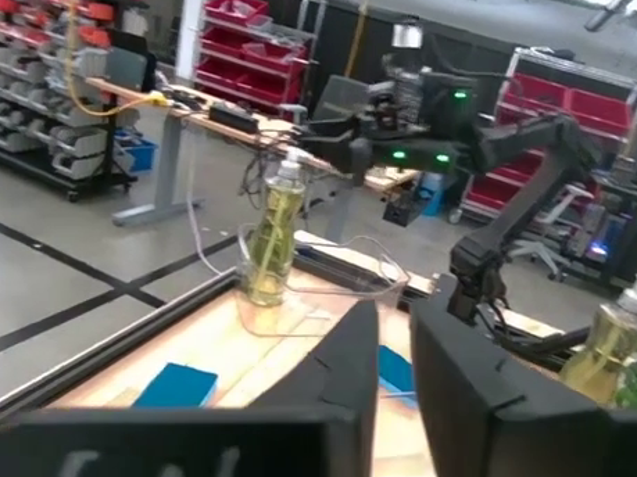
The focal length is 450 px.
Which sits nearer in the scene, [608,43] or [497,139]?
[497,139]

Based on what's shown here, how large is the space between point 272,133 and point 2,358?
1.41 meters

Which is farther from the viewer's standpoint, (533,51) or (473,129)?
(533,51)

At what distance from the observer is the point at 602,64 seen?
3.92 m

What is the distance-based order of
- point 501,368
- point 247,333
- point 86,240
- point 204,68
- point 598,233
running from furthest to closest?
point 204,68, point 598,233, point 86,240, point 247,333, point 501,368

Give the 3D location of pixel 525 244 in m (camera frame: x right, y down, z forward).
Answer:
(1.844, 0.056, 3.854)

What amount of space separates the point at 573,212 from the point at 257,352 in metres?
3.90

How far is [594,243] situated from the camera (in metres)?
3.71

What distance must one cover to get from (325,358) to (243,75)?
5.36 meters

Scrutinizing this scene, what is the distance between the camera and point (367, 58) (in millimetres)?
4670

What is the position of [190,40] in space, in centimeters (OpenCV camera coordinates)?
(-143.3, -224.2, 523.7)

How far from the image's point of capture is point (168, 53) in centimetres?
575.5

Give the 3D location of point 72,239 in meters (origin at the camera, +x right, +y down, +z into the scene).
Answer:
(-1.302, 0.005, 2.500)

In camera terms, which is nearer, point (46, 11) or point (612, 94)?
point (46, 11)

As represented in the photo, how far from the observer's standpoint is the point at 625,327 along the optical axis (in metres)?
0.51

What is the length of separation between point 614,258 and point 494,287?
3614mm

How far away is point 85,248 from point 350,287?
6.684 ft

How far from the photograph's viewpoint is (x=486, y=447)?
59mm

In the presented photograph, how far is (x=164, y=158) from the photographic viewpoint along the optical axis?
292.2 cm

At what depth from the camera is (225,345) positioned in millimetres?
611

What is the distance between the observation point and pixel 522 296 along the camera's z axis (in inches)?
126.26

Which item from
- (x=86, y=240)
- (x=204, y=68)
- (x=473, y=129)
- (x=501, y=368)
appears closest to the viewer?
(x=501, y=368)

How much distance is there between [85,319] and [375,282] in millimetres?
1510
